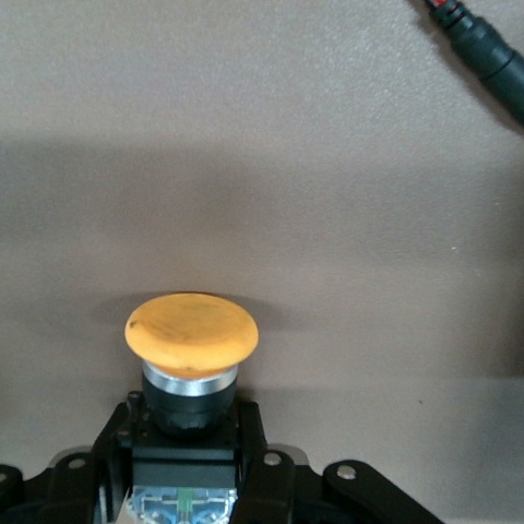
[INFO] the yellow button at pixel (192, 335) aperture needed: 0.039 m
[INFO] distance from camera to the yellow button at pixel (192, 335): 0.119 m
